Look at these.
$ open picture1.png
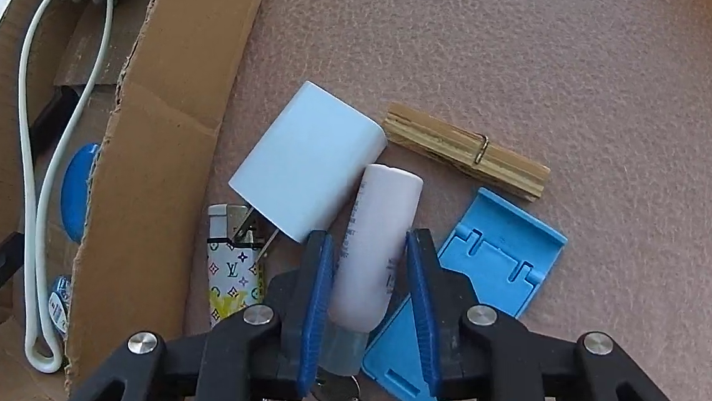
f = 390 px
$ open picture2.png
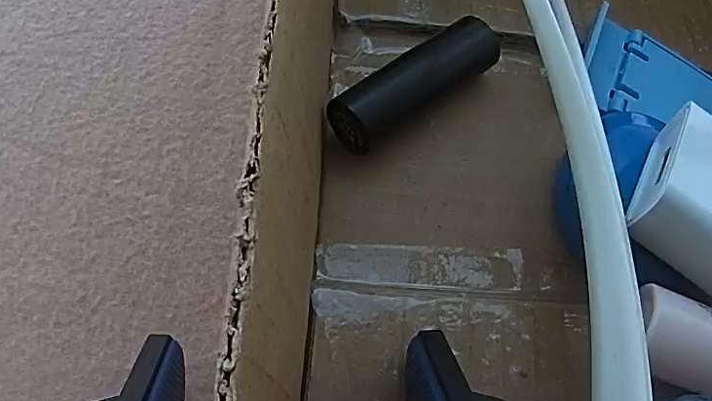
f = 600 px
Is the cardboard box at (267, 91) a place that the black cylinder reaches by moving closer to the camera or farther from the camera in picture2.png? Closer
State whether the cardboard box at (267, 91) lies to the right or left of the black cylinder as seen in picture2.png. Left
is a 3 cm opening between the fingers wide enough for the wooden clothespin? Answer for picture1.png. Yep
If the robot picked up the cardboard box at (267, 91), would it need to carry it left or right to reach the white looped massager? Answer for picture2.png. Right
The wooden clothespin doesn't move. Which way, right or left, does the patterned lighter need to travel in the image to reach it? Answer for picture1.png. Right
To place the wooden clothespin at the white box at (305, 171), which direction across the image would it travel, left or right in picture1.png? Left
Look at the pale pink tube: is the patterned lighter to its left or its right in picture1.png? Left
